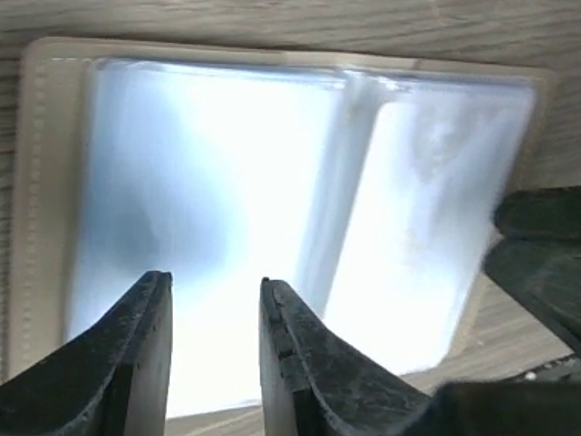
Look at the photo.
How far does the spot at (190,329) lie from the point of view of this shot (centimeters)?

18.0 cm

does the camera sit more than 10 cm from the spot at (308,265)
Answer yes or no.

yes

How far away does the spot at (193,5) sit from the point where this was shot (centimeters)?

14.1 cm

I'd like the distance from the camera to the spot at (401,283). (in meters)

0.216 m

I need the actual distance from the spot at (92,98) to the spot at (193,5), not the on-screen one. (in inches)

1.2 in

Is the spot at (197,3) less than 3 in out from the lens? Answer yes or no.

no

